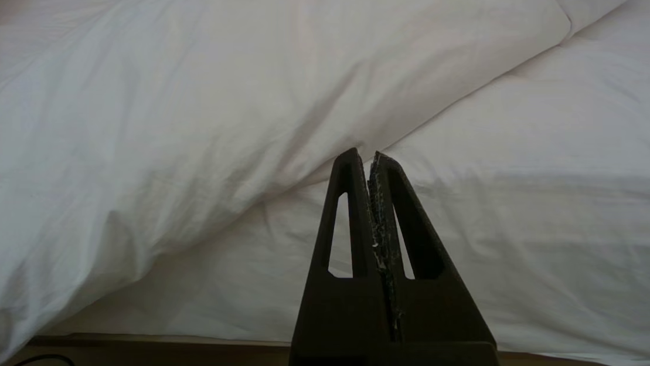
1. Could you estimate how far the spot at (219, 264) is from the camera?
383 millimetres
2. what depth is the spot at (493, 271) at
348 millimetres
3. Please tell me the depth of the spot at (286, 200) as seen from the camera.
339 millimetres
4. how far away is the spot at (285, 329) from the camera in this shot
414 millimetres
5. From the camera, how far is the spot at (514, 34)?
366 millimetres
